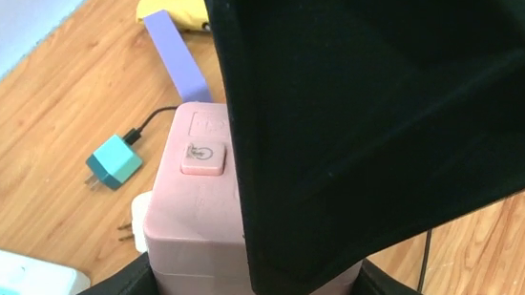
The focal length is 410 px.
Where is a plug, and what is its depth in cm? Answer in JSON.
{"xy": [115, 162], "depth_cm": 42.4}
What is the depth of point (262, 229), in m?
0.09
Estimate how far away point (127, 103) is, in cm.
50.6
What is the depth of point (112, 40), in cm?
57.4
